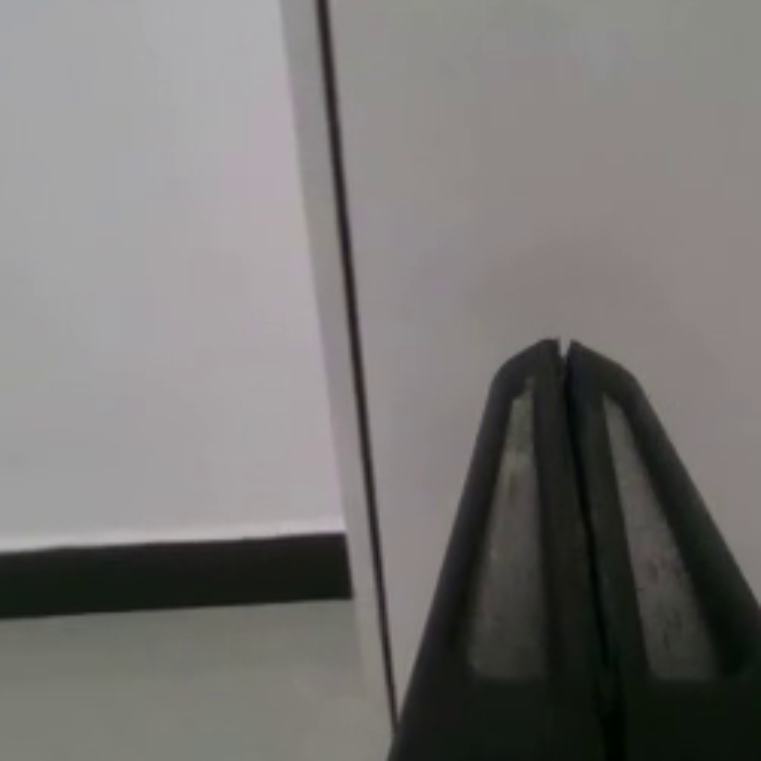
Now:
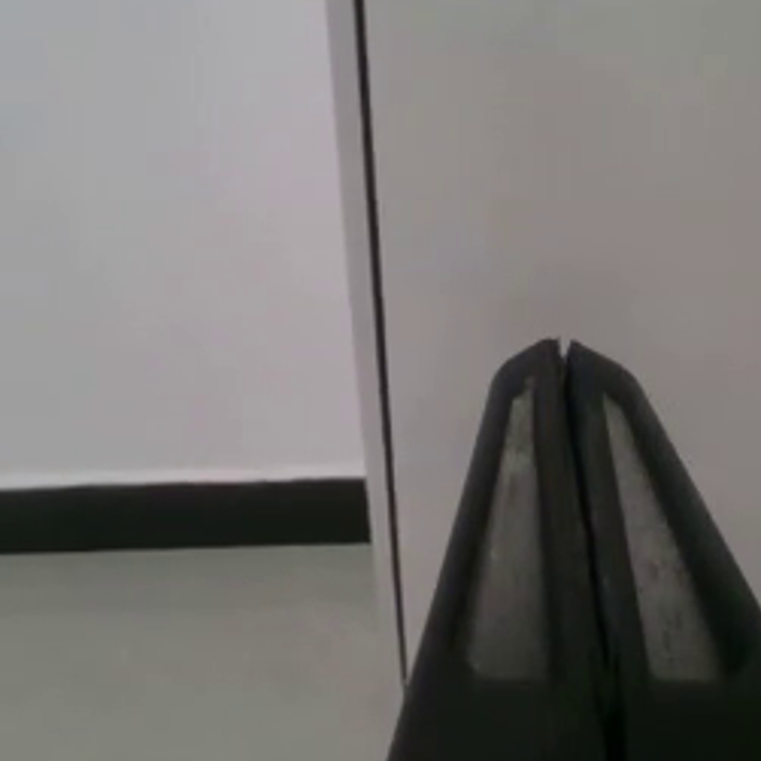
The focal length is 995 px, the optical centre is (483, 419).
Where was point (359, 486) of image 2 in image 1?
[340, 538]
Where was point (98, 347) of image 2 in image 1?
[63, 405]
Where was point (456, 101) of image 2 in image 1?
[443, 181]
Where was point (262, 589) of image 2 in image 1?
[246, 656]
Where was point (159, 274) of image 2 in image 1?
[125, 329]
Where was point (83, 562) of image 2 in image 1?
[54, 629]
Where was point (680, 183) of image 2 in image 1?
[705, 264]
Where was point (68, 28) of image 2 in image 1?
[15, 70]
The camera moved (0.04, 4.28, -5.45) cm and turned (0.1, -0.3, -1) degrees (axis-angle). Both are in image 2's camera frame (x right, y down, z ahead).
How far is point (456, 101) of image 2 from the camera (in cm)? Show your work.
In image 1: (443, 181)
Lens distortion: small
Without the rotation = (443, 181) rotated by (-0.1, 0.3, 1) degrees = (452, 182)
Parallax in y = 182 - 101 = 81 px
Pixels from centre = 182 - 419 = -237 px
Depth = (focal length * move down - pixels from centre * move ahead) / parallax = (995 * 4.28 - (-237) * (-5.45)) / 81 = (4258.6 - 1291.65) / 81 = 2966.95 / 81 = 36.6 cm
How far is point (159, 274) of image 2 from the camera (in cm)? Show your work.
In image 1: (125, 329)
Lens distortion: small
Without the rotation = (125, 329) rotated by (-0.1, 0.3, 1) degrees = (133, 325)
Parallax in y = 325 - 274 = 51 px
Pixels from centre = 325 - 419 = -94 px
Depth = (focal length * move down - pixels from centre * move ahead) / parallax = (995 * 4.28 - (-94) * (-5.45)) / 51 = (4258.6 - 512.3) / 51 = 3746.3 / 51 = 73.5 cm
